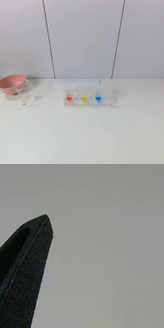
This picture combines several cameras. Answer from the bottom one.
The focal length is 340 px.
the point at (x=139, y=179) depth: 36.3 cm
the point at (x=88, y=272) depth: 29.1 cm
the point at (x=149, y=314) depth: 24.8 cm
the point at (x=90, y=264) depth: 29.6 cm
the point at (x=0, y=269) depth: 10.0 cm
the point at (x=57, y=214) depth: 35.3 cm
